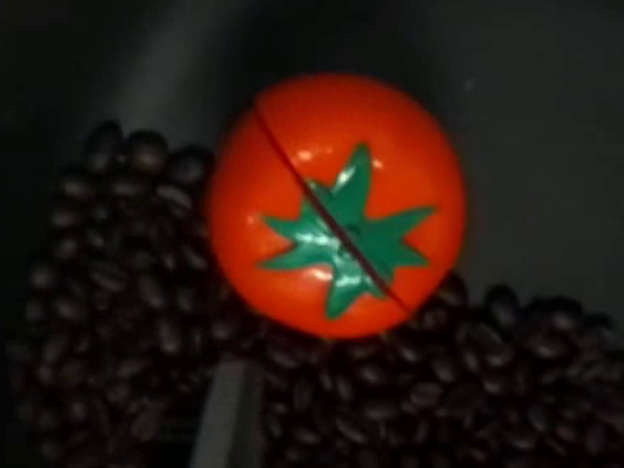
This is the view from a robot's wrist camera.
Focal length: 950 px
For this image, determine the depth of the point at (603, 329).
Options: 24.5 cm | 13.3 cm | 83.5 cm | 45.2 cm
24.5 cm

The red tomato @ (337, 206) and the point at (106, 345): which one is nearer to the camera?
Options: the red tomato @ (337, 206) | the point at (106, 345)
the red tomato @ (337, 206)

What's the z-distance of the point at (52, 308) from the camera?
Options: 52.3 cm | 23.8 cm | 114.9 cm | 252.3 cm
23.8 cm

farther from camera: the point at (240, 409) or the point at (314, 107)?
Options: the point at (314, 107) | the point at (240, 409)
the point at (314, 107)

What's the depth of the point at (611, 248) in this frame?
Options: 38.0 cm | 15.6 cm | 24.3 cm | 10.0 cm
24.3 cm

How far back from the lens is the point at (558, 163)?
Options: 23.8 cm | 46.1 cm
23.8 cm

